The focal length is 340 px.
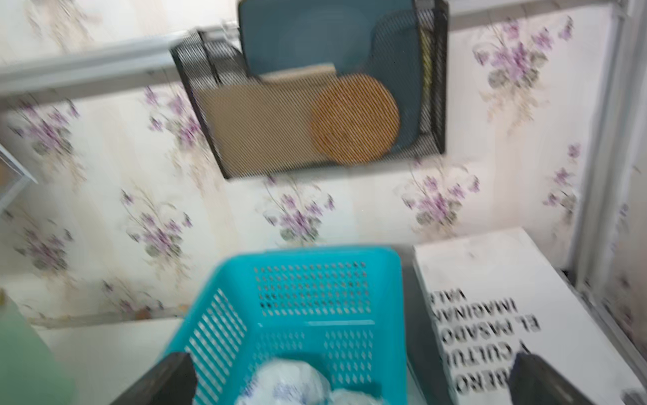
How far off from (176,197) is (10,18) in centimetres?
28.4

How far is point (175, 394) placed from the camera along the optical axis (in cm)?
9.9

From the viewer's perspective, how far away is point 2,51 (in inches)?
17.96

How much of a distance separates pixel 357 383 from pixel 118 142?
456mm

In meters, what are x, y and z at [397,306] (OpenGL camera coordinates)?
(0.084, -0.107, -0.380)

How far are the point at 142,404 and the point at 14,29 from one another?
557mm

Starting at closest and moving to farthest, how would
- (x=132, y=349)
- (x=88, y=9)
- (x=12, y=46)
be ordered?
(x=88, y=9) → (x=12, y=46) → (x=132, y=349)

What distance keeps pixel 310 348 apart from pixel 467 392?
228mm

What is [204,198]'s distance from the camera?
0.54 meters

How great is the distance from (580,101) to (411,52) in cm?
27.2

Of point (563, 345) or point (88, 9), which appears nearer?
point (563, 345)

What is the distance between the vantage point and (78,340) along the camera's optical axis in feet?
1.93

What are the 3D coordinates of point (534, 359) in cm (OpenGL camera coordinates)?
(5.5, -3.8, -8.6)

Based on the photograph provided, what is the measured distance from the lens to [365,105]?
354 millimetres

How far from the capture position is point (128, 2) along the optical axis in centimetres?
41.1

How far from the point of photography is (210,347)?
44.0cm

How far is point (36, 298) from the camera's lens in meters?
0.66

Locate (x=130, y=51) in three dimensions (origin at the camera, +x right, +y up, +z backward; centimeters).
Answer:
(-22.2, 16.5, -39.7)

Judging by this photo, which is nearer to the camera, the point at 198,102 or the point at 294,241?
the point at 198,102

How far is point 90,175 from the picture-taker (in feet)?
1.77

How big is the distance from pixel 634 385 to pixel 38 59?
692 mm

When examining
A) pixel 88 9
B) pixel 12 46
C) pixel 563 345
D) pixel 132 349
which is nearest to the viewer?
pixel 563 345

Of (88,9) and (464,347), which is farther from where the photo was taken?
(88,9)
